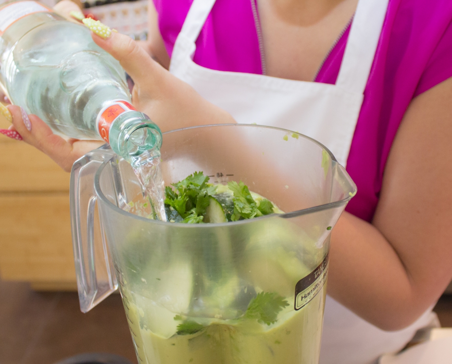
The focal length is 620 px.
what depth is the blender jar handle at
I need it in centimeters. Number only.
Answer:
40.7
